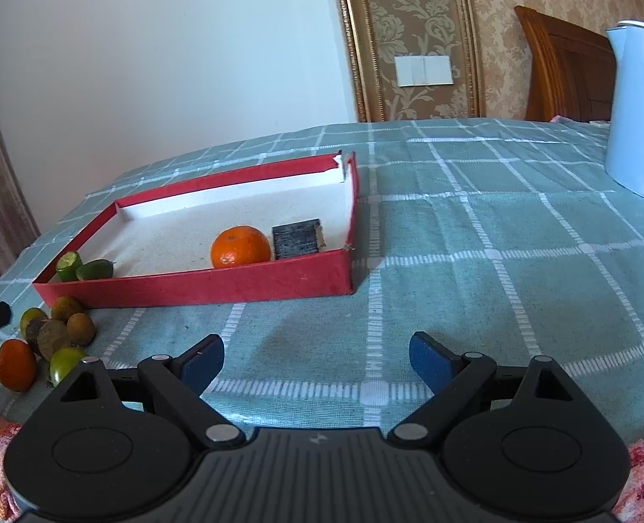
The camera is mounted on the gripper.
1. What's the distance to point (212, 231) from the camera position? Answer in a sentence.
The estimated depth of point (212, 231) from the camera is 31.0cm.
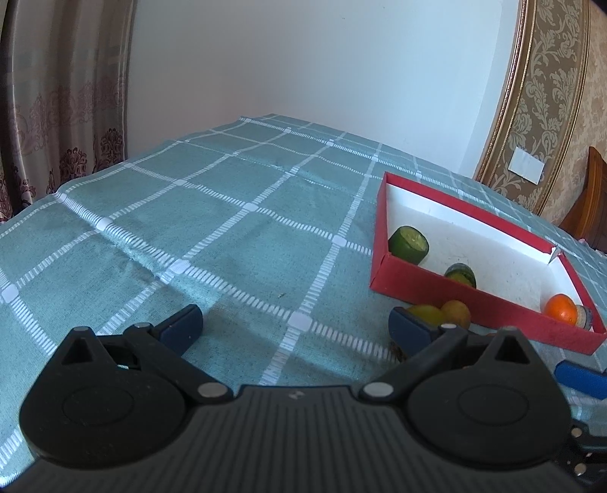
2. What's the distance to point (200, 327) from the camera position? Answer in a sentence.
The estimated depth of point (200, 327) from the camera is 14.1cm.
